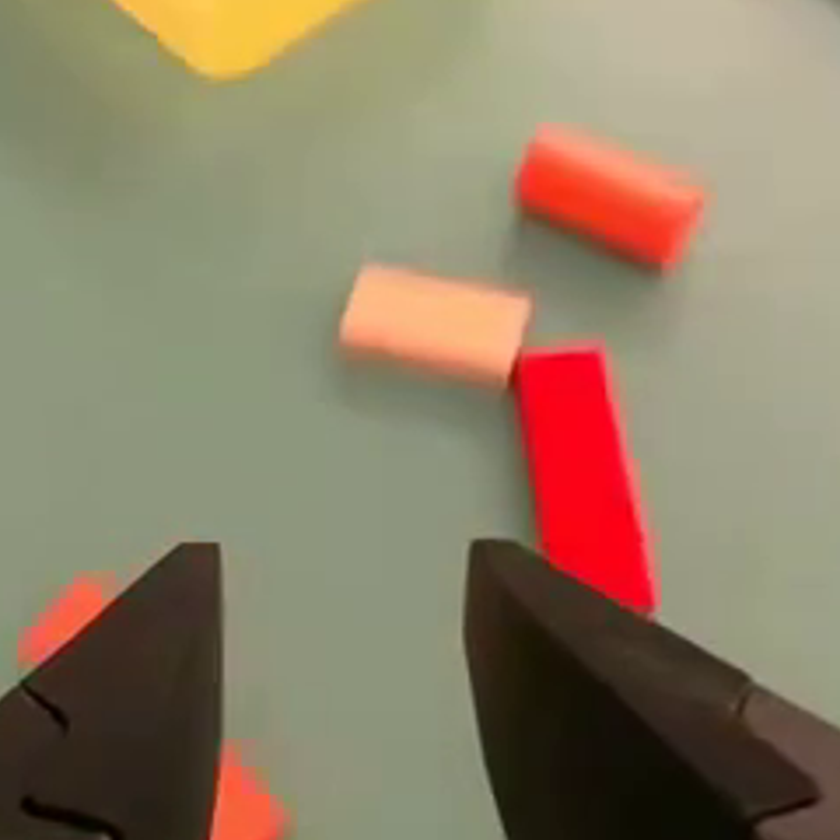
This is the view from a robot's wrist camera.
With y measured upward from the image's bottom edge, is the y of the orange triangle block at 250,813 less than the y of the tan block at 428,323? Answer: Yes.
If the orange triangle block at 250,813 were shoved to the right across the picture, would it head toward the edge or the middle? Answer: The middle.
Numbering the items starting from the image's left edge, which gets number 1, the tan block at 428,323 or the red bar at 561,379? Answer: The tan block.
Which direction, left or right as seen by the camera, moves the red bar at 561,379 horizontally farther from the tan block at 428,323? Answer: Right.
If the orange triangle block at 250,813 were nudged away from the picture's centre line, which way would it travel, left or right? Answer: Left.
